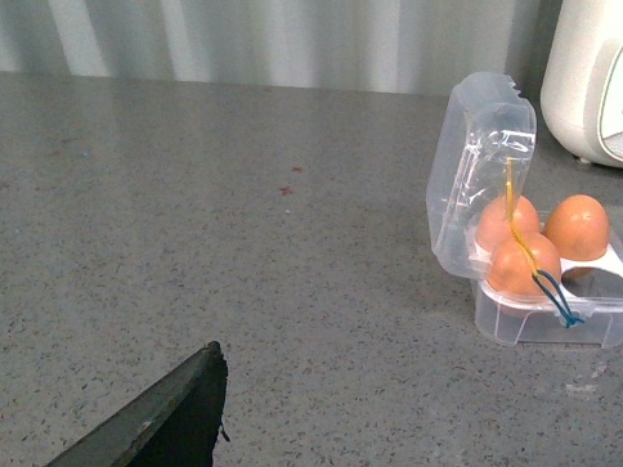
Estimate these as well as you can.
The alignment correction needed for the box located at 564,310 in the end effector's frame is 89 mm to the right and 100 mm down.
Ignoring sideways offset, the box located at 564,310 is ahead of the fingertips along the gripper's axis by 153 mm.
